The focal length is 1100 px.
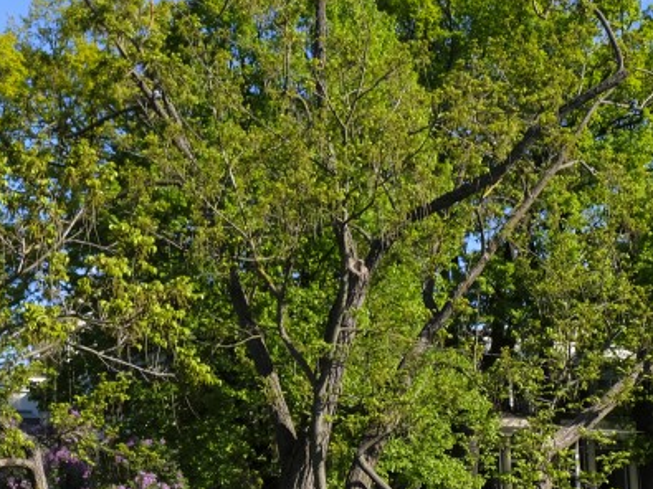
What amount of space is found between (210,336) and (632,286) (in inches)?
229

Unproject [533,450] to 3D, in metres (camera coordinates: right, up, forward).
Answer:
(2.52, -2.52, 13.86)

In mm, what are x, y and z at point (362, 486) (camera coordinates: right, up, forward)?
(483, -3309, 15323)

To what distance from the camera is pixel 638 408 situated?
26.2m

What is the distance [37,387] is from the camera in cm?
1154

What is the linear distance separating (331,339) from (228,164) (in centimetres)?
238

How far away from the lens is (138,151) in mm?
14244

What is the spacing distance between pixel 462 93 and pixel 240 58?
15.2 ft

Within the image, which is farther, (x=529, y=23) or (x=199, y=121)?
(x=529, y=23)

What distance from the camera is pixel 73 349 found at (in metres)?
11.6

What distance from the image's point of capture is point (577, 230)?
1733 cm

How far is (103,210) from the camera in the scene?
40.2 feet

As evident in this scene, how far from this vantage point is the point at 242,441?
1694cm

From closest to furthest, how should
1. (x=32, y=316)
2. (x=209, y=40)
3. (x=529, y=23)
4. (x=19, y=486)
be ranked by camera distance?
(x=32, y=316) < (x=19, y=486) < (x=209, y=40) < (x=529, y=23)

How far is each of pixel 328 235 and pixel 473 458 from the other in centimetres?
357

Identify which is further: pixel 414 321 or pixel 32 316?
pixel 414 321

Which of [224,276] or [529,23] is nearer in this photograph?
[224,276]

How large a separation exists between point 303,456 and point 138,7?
5.98 metres

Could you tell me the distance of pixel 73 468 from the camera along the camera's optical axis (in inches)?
777

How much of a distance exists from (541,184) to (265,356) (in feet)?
13.9

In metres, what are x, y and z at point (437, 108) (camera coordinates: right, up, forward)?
(1.51, 1.87, 15.18)

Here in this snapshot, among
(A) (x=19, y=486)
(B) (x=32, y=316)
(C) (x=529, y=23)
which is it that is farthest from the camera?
(C) (x=529, y=23)

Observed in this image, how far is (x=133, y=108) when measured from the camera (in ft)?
47.9
